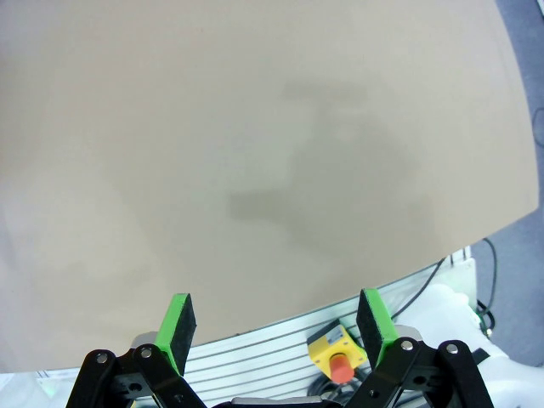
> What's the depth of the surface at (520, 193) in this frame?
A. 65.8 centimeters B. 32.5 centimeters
B
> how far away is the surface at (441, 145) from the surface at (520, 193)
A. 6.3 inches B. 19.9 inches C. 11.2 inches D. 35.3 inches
A
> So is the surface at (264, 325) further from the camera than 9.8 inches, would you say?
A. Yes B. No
A
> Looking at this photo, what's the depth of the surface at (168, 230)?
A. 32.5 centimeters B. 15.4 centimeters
A
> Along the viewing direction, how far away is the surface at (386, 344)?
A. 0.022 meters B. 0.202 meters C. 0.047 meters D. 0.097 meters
D
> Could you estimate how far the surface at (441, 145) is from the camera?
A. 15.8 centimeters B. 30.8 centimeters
B
